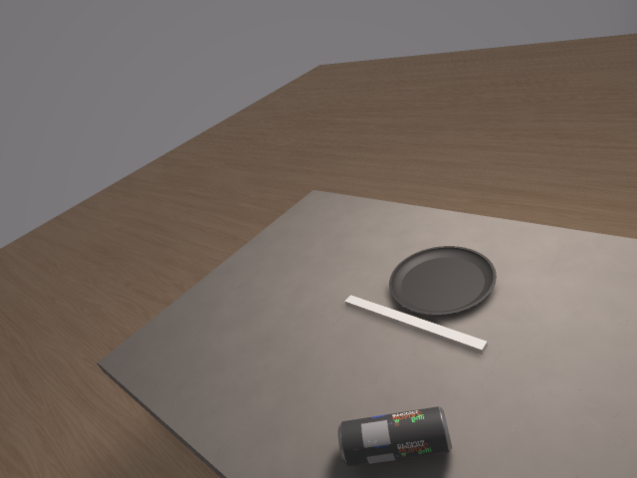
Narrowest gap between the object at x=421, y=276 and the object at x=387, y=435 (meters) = 0.183 meters
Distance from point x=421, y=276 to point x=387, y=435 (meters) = 0.352 meters
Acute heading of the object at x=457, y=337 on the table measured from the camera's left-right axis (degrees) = 41 degrees
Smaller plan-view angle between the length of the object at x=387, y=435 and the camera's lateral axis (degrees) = 1 degree
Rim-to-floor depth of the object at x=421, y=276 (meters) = 0.012 meters
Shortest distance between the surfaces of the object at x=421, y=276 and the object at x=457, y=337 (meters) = 0.008 meters
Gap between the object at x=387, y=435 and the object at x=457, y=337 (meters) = 0.127 meters
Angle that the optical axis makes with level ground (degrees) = 32 degrees
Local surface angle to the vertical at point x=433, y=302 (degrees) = 90 degrees
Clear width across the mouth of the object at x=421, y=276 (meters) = 0.174 meters
